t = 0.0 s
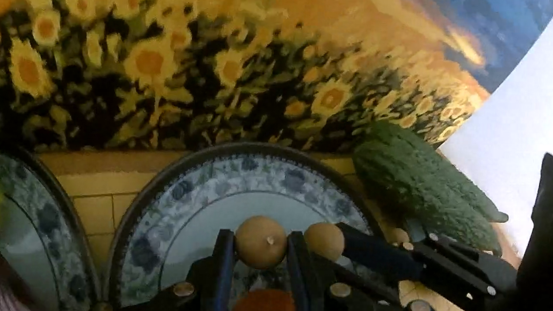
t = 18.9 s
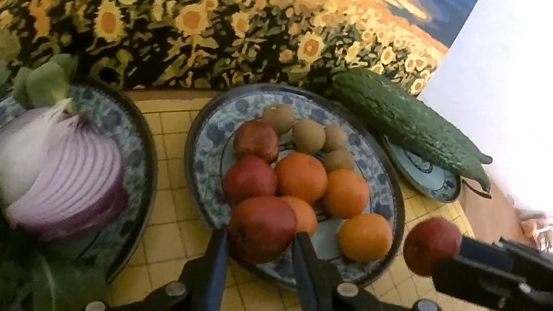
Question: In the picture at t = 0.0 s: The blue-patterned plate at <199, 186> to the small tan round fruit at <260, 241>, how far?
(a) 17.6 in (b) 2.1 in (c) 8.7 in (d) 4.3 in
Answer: b

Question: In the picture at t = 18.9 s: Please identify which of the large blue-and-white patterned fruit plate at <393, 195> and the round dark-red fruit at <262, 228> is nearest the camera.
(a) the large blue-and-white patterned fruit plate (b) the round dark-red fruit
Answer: b

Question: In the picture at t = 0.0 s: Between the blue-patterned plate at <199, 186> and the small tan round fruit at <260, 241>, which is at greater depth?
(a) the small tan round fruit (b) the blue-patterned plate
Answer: b

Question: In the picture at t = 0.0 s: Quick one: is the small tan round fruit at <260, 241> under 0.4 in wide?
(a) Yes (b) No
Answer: b

